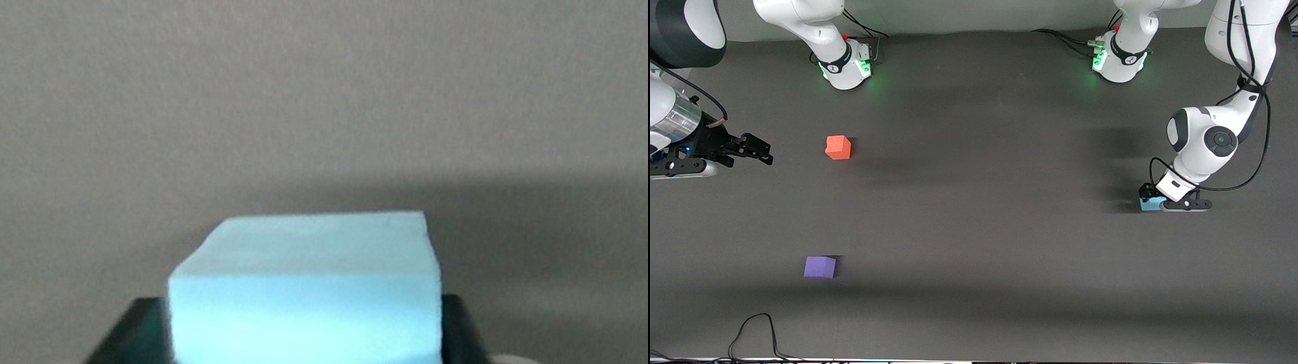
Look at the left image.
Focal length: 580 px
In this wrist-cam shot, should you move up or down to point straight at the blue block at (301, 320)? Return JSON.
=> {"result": "up"}
